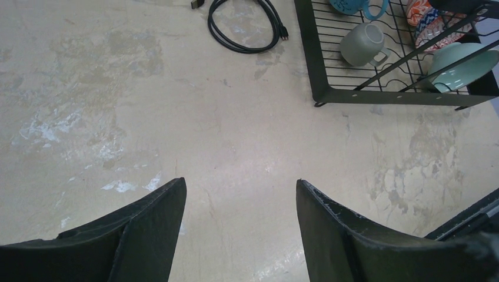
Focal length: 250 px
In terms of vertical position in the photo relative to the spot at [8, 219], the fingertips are further up.
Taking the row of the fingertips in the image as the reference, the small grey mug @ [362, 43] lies above it.
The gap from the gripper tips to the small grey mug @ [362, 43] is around 16 inches.
